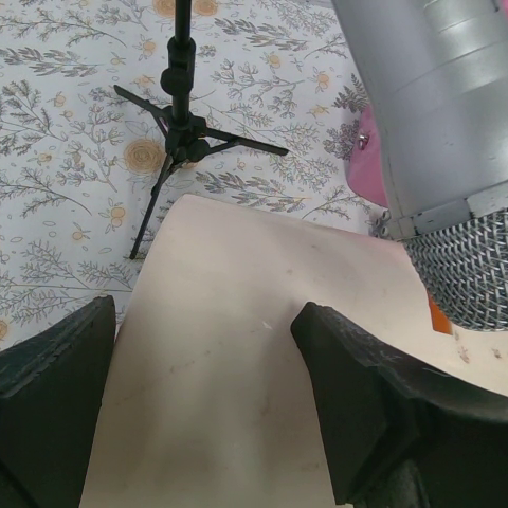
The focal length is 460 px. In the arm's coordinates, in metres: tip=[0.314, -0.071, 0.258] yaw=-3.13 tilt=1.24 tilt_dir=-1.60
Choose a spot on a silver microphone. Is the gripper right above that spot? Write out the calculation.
Silver microphone: at (501, 222)
Where the gripper would land: (214, 317)
Gap right in the picture ≈ 0.054 m
Gap up in the picture ≈ 0.004 m
Picture right, in the arm's axes = (cos(yaw), sin(yaw)) = (cos(-3.13), sin(-3.13)) = (-1.000, -0.012)
Picture up, in the arm's axes = (-sin(yaw), cos(yaw)) = (0.012, -1.000)
Move = gap right · picture right + gap up · picture up = 0.054 · (-1.000, -0.012) + 0.004 · (0.012, -1.000) = (-0.054, -0.005) m
Target = tip + move = (0.314, -0.071) + (-0.054, -0.005) = (0.260, -0.076) m
Length of the move = √((-0.054)² + (-0.005)²) = 0.054 m
Lined up (within 0.02 m)? 0.054 ≥ 0.02, so no
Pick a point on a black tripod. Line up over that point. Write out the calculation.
Black tripod: at (183, 127)
Where the gripper would land: (214, 317)
Gap right in the picture ≈ -0.012 m
Gap up in the picture ≈ 0.202 m
Picture right, in the arm's axes = (cos(yaw), sin(yaw)) = (cos(-3.13), sin(-3.13)) = (-1.000, -0.012)
Picture up, in the arm's axes = (-sin(yaw), cos(yaw)) = (0.012, -1.000)
Move = gap right · picture right + gap up · picture up = -0.012 · (-1.000, -0.012) + 0.202 · (0.012, -1.000) = (0.014, -0.202) m
Target = tip + move = (0.314, -0.071) + (0.014, -0.202) = (0.328, -0.273) m
Length of the move = √(0.014² + (-0.202)²) = 0.202 m
Already lined up (within 0.02 m)? 0.202 ≥ 0.02, so no
